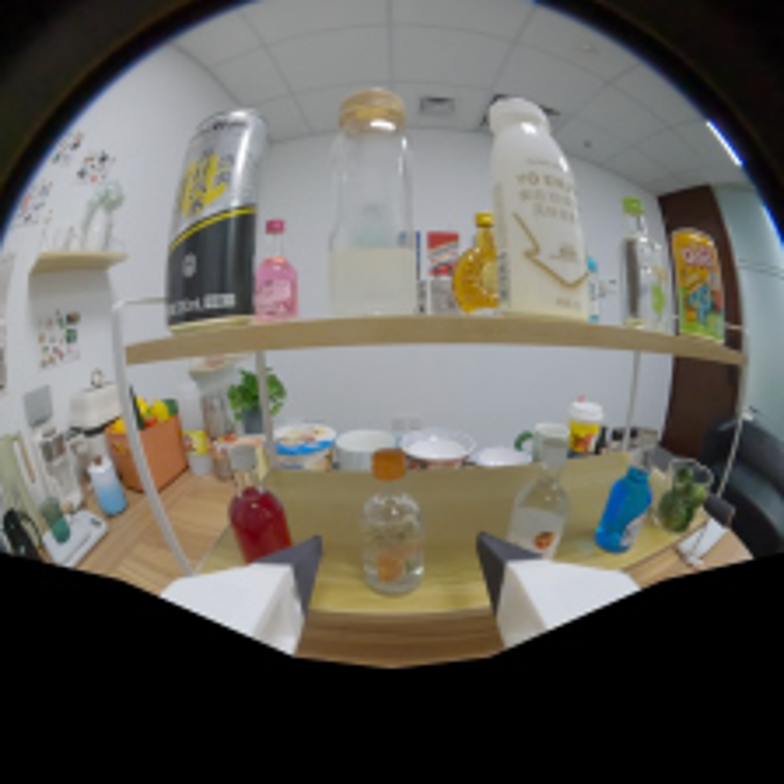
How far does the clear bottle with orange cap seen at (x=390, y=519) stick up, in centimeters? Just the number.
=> 9.5
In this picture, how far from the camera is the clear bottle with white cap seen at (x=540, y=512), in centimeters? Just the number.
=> 15.8
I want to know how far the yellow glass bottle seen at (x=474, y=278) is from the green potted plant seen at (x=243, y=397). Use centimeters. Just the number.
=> 129.5
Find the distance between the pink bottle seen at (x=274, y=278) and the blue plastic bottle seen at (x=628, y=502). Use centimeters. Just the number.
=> 33.1
